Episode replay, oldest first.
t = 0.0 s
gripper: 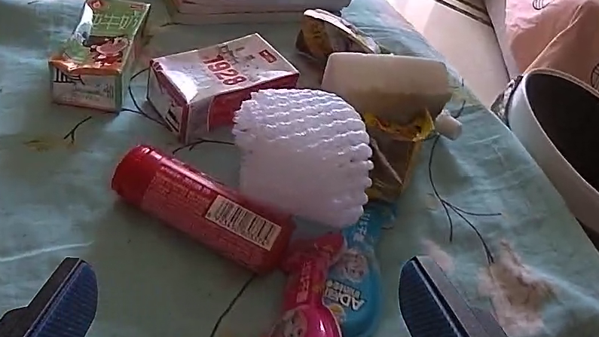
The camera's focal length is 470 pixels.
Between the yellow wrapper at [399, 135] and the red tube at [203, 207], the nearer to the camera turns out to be the red tube.
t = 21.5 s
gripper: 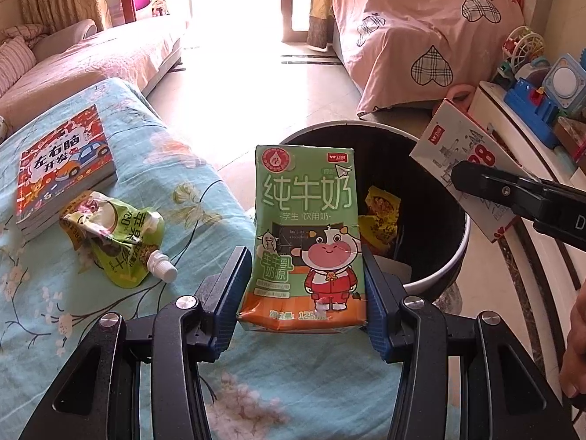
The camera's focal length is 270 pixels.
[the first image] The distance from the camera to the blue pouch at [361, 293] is 209 millimeters.
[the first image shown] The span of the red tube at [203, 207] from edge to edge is 29 millimeters.
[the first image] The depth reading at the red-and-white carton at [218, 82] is 276 millimeters.
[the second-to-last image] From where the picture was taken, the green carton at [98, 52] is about 276 millimeters away.
